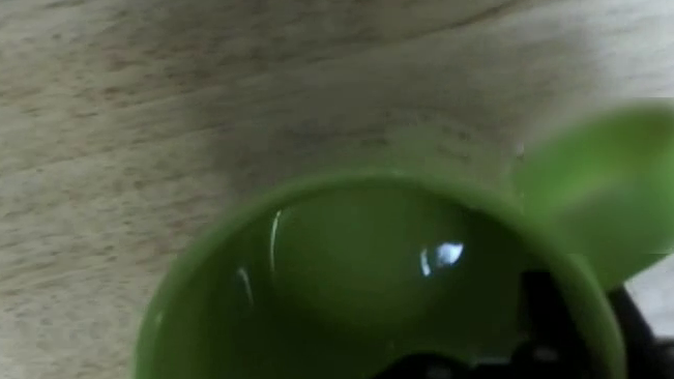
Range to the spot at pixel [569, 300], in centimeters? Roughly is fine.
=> 13 centimeters
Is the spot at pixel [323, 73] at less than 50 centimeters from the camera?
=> Yes
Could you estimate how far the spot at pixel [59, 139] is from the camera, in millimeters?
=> 256 millimeters
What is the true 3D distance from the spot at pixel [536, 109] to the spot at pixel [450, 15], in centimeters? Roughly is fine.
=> 4 centimeters
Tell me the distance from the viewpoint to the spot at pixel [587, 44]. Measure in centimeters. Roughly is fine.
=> 21 centimeters
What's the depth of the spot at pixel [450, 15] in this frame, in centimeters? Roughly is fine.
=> 22 centimeters
